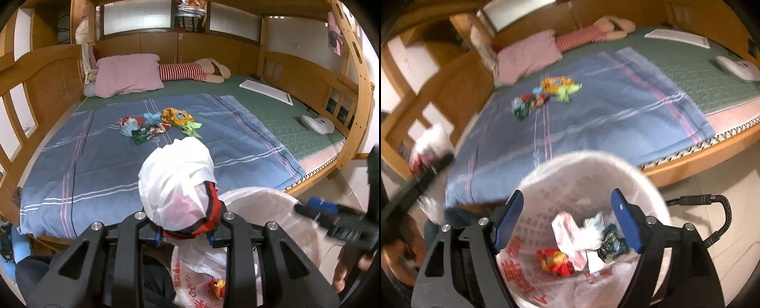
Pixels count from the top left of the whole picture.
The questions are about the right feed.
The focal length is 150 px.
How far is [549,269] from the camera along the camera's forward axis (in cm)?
23.4

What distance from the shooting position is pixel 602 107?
38.5 centimetres

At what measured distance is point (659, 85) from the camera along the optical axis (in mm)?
351

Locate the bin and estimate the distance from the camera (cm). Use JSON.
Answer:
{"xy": [653, 189], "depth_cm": 14.5}

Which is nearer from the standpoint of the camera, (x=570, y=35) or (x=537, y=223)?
(x=537, y=223)

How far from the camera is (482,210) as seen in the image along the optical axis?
43.0cm

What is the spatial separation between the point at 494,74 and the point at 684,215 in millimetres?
1627

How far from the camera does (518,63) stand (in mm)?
886

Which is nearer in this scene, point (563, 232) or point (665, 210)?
point (665, 210)

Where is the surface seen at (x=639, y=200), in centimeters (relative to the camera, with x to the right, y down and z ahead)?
(9.0, 6.0, 16.4)

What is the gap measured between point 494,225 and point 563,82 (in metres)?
0.503

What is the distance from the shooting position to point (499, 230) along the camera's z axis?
0.227 ft

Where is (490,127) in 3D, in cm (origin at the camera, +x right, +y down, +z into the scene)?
(-37.0, -12.5, 61.8)

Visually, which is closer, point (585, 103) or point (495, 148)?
point (585, 103)

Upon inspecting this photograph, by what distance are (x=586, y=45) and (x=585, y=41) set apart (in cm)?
5.1

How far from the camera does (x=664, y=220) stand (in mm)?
118

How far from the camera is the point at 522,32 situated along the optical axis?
104.8 cm

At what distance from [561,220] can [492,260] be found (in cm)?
25.7
